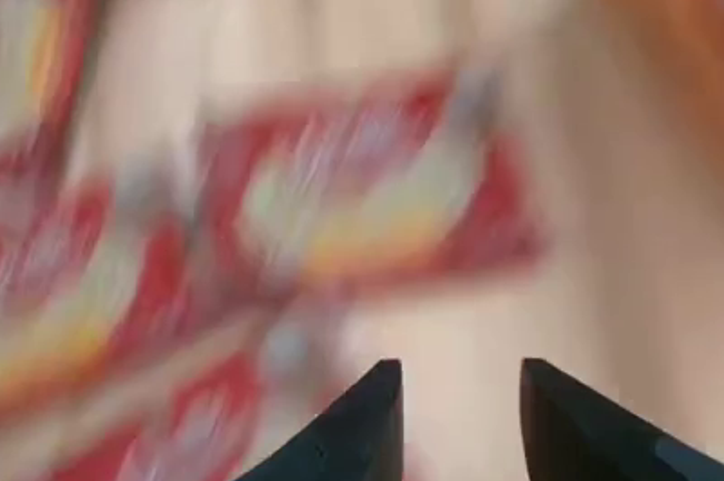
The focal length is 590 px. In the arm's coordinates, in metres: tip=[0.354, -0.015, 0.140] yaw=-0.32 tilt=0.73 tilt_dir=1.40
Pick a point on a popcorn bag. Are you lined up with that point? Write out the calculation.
Popcorn bag: pixel (366, 198)
Where the gripper would land if lowered vertically: (487, 447)
Offset right in the picture ≈ -0.053 m
Offset up in the picture ≈ 0.116 m
Picture right, in the arm's axes = (cos(yaw), sin(yaw)) = (cos(-0.32), sin(-0.32)) = (0.949, -0.315)
Picture up, in the arm's axes = (-sin(yaw), cos(yaw)) = (0.315, 0.949)
Move = offset right × picture right + offset up × picture up = -0.053 × (0.949, -0.315) + 0.116 × (0.315, 0.949) = (-0.014, 0.127) m
Target = tip + move = (0.354, -0.015) + (-0.014, 0.127) = (0.340, 0.112) m
Length of the move = √((-0.014)² + 0.127²) = 0.128 m
Lined up (within 0.02 m)? 0.128 ≥ 0.02, so no
